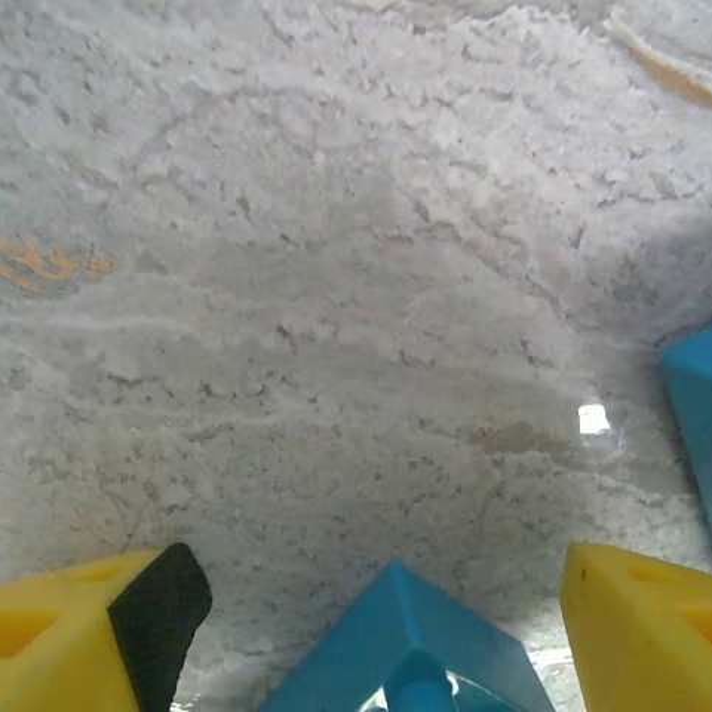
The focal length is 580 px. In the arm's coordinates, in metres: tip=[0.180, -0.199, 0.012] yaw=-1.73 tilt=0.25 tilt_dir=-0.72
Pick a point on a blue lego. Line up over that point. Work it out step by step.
Blue lego: pixel (405, 651)
Spot straight below the gripper: (369, 575)
Error right in the image ≈ 0.002 m
Error up in the image ≈ 0.002 m
Image right, in the arm's axes = (cos(yaw), sin(yaw)) = (cos(-1.73), sin(-1.73)) = (-0.159, -0.987)
Image up, in the arm's axes = (-sin(yaw), cos(yaw)) = (0.987, -0.159)
Move = error right * image right + error up * image up = 0.002 * (-0.159, -0.987) + 0.002 * (0.987, -0.159) = (0.002, -0.002) m
Target = tip + move = (0.180, -0.199) + (0.002, -0.002) = (0.182, -0.201) m
Distance to move = sqrt(0.002^2 + (-0.002)^2) = 0.003 m
Lined up to begin with (within 0.02 m)? 0.003 < 0.02, so yes
